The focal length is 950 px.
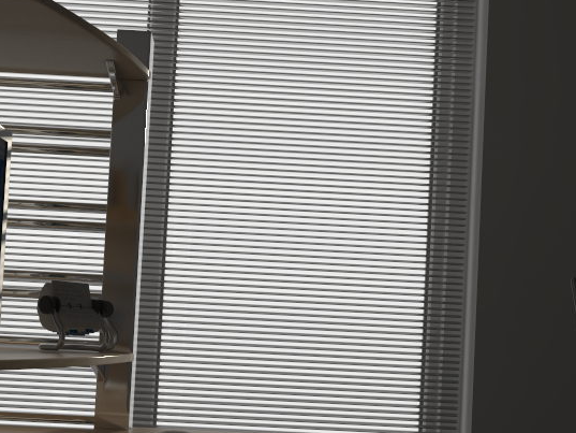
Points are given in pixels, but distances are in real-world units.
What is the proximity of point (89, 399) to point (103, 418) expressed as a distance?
3.47 feet

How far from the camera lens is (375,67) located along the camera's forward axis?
3.02 m

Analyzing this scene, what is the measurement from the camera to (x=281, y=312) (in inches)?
118

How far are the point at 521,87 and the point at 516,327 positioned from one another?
0.72m

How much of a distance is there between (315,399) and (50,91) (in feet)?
4.13

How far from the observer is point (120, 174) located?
1.98 meters

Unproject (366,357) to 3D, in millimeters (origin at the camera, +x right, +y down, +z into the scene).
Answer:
(239, 428, 2887)

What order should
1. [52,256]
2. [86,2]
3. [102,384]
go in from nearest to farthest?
[102,384] → [52,256] → [86,2]

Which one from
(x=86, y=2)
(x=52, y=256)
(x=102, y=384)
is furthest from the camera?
(x=86, y=2)

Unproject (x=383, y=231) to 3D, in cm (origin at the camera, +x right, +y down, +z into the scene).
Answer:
(30, 5, 305)

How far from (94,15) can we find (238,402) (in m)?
1.31

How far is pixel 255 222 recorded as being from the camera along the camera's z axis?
3.04 metres

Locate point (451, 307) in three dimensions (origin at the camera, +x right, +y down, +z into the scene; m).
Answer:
(0.51, 0.29, 2.99)

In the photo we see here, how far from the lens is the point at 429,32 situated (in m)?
3.04

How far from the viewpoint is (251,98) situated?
298 cm

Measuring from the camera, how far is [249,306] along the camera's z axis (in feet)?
9.44

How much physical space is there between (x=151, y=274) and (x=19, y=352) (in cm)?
127

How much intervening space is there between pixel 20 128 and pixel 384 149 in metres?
1.28

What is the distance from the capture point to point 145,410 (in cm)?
284

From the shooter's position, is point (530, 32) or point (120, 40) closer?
point (120, 40)

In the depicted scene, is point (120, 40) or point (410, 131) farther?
point (410, 131)

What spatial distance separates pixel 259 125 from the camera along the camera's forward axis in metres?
2.98
